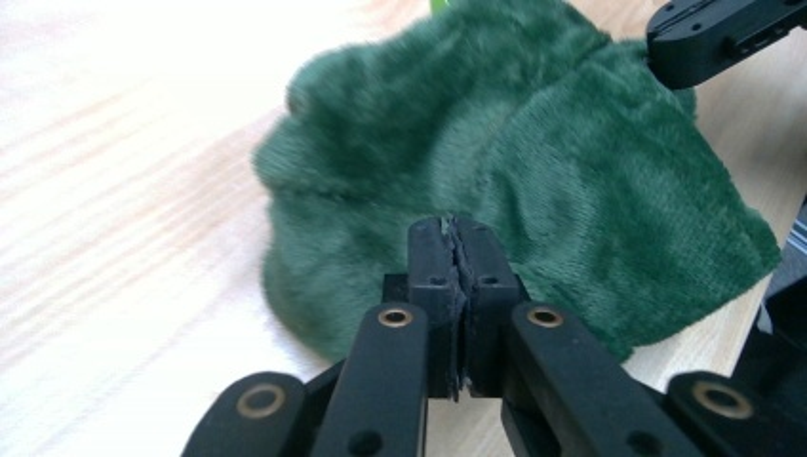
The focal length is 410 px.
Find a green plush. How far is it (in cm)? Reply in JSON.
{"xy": [499, 119], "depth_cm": 14.0}
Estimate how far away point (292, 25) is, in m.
0.213
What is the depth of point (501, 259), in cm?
8.0
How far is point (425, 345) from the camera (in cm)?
6.2
